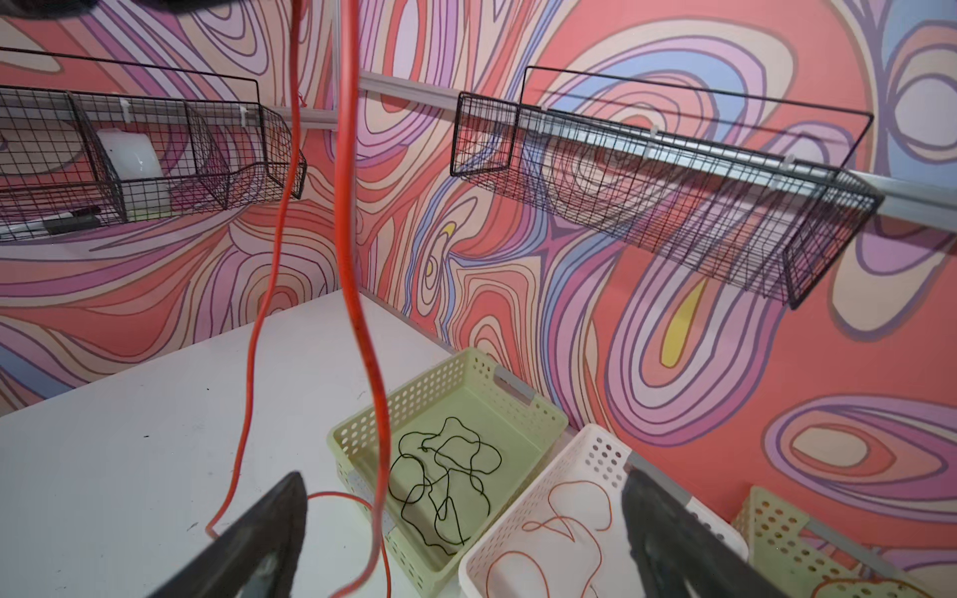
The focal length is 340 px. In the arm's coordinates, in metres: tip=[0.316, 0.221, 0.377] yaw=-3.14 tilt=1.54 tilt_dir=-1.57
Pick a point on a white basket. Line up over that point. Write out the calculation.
White basket: at (526, 555)
Where the gripper would land: below the image
Gap right in the image ≈ 0.148 m
Gap up in the image ≈ 0.166 m
Image right, in the arm's axes = (cos(yaw), sin(yaw)) = (cos(-3.14), sin(-3.14)) = (-1.000, -0.002)
Image up, in the arm's axes = (-sin(yaw), cos(yaw)) = (0.002, -1.000)
Move = gap right · image right + gap up · image up = 0.148 · (-1.000, -0.002) + 0.166 · (0.002, -1.000) = (-0.148, -0.166) m
New position = tip + move = (0.316, 0.221) + (-0.148, -0.166) = (0.168, 0.055) m
Distance to move = √((-0.148)² + (-0.166)²) = 0.222 m
Lined up before the move (within 0.02 m)? 0.222 ≥ 0.02, so no
